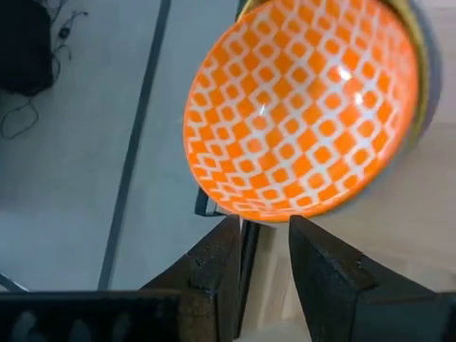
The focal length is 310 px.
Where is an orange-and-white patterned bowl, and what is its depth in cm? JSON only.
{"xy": [305, 104], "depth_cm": 18.1}
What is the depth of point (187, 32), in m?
1.571
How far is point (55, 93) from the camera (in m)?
1.996
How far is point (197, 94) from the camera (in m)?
0.179
